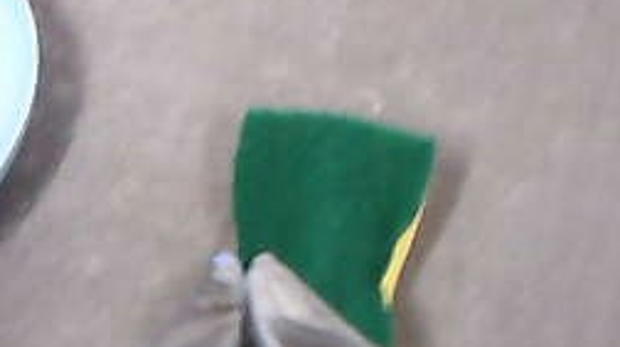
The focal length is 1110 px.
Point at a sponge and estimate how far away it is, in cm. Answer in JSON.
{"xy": [335, 195], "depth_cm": 35.9}
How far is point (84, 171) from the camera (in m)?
0.422
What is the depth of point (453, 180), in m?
0.399
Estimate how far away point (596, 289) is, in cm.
36.6
